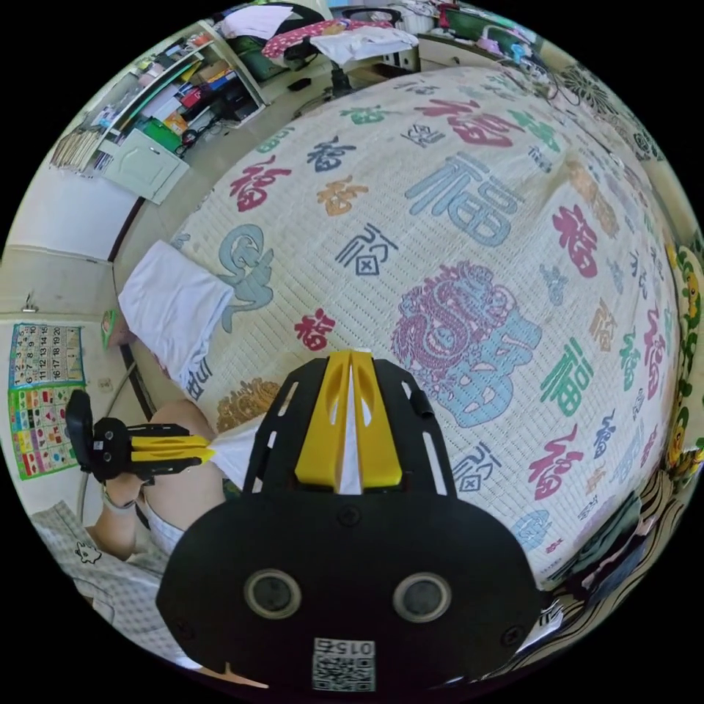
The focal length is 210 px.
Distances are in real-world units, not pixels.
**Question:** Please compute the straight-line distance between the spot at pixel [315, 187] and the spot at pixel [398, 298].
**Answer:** Around 174 mm, point to point.

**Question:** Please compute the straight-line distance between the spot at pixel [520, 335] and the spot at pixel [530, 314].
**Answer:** Around 27 mm, point to point.

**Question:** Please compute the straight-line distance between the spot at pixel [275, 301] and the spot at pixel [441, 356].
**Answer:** Around 181 mm, point to point.

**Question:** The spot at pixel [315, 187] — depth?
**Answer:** Looks like 198 mm.

